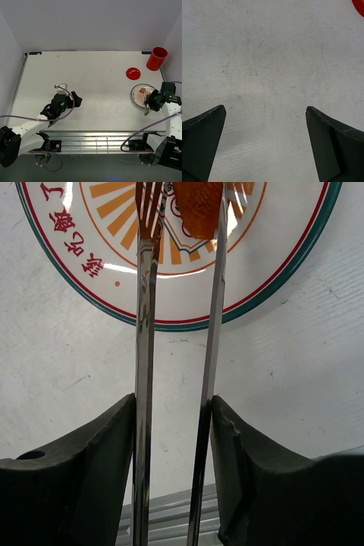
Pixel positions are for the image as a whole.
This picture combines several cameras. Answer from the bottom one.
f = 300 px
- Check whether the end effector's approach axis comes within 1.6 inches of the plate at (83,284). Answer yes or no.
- No
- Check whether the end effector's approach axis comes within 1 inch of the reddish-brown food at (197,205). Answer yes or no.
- No
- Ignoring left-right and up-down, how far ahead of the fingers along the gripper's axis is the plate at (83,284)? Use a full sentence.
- Moving straight along its axis, the tool tip reaches the level of the plate at (83,284) after 10.2 centimetres.
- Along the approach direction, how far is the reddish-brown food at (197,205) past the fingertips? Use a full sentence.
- The gripper's remaining advance to be level with the reddish-brown food at (197,205) is 10.2 centimetres.
